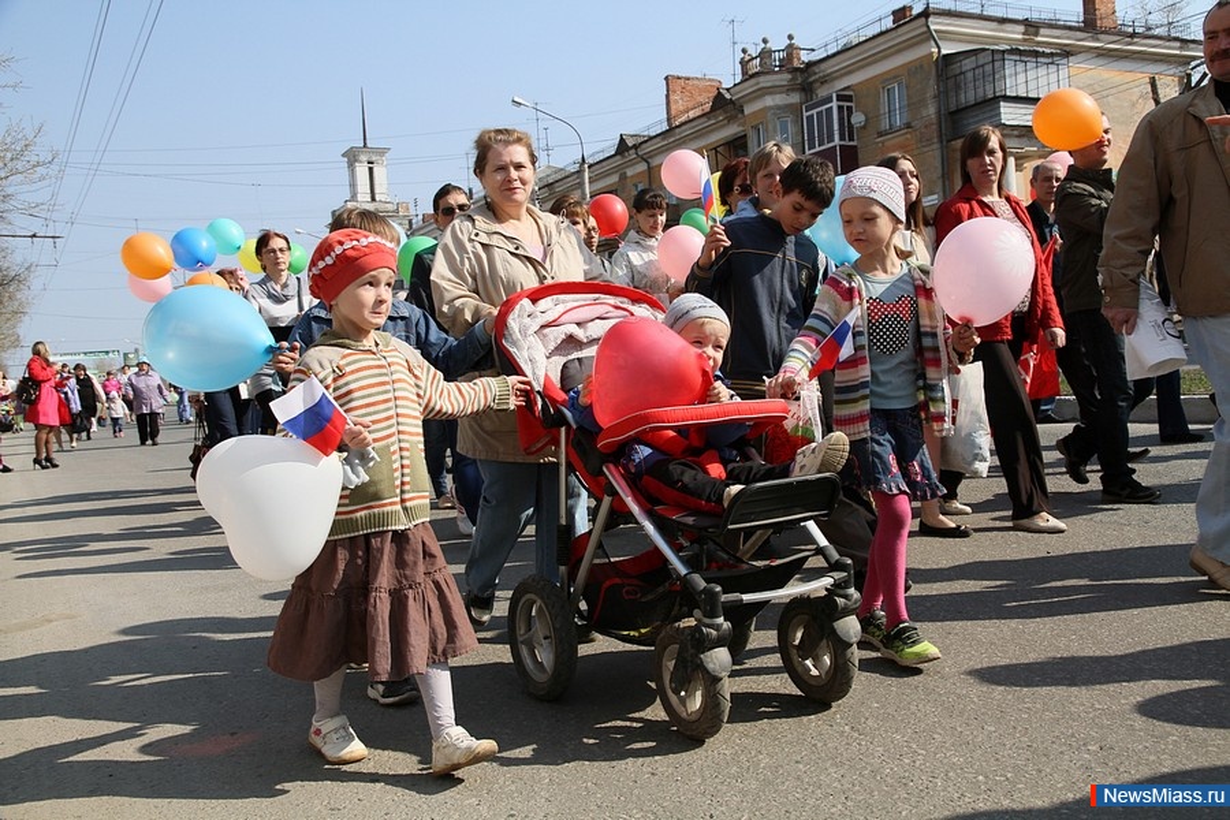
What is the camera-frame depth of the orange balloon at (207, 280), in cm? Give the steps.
Edges: (185, 282), (230, 286)
Physical span parallel to the image plane ≈ 30.2 cm
Apparent span = √((230 − 185)² + (286 − 282)²) = 45 px
Focal length ≈ 1070 px
Depth = focal length × physical span / apparent span = 1070 × 30.2 / 45 = 718.1 cm
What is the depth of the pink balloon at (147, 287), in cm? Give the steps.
Edges: (127, 286), (172, 287)
Physical span parallel to the image plane ≈ 38.7 cm
Apparent span = √((172 − 127)² + (287 − 286)²) = 45 px
Depth = focal length × physical span / apparent span = 1070 × 38.7 / 45 = 920.2 cm
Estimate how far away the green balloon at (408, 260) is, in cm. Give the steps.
Edges: (433, 237), (402, 280)
Physical span parallel to the image plane ≈ 41.3 cm
Apparent span = √((433 − 402)² + (280 − 237)²) = 53 px
Depth = focal length × physical span / apparent span = 1070 × 41.3 / 53 = 833.8 cm
